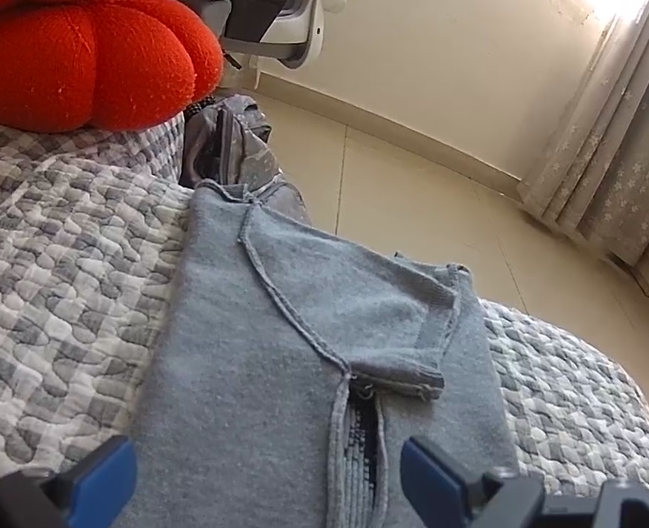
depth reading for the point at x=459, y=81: 2.258 metres
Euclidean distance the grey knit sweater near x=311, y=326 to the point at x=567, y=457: 0.223 metres
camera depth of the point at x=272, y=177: 0.956 metres
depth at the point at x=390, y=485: 0.279 metres
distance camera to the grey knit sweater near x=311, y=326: 0.363 metres
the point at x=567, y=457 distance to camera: 0.378 metres
